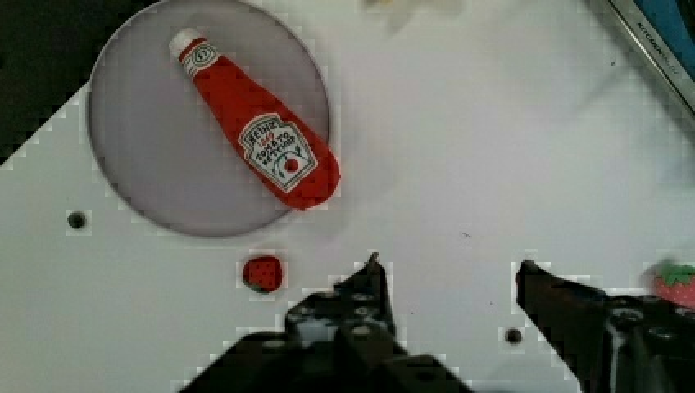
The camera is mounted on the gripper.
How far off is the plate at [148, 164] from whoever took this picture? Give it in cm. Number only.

47.7

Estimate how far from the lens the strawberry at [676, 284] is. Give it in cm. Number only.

52.0

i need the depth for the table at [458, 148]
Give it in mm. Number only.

524

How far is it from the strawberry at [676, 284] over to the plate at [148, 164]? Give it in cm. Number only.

53.9

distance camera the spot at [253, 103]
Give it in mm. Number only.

441

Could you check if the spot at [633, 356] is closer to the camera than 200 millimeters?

yes

